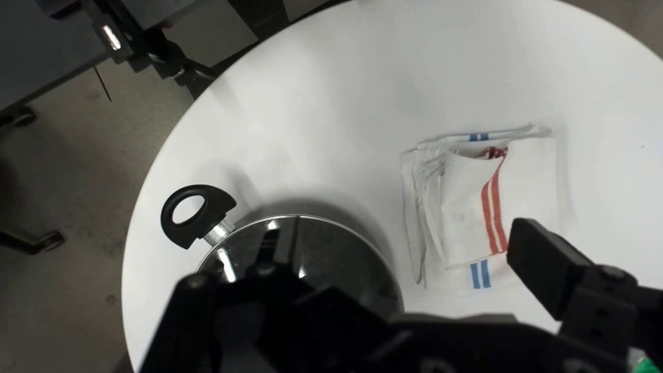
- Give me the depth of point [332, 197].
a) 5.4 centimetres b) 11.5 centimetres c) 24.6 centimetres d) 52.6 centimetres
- d
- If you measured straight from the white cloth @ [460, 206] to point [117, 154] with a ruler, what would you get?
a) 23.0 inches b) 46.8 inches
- b
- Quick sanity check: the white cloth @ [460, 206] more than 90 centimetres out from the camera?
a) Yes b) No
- b
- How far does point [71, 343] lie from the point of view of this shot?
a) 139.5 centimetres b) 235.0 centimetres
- a
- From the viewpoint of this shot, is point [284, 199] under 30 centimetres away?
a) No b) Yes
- a
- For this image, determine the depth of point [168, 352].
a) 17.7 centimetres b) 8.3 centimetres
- b
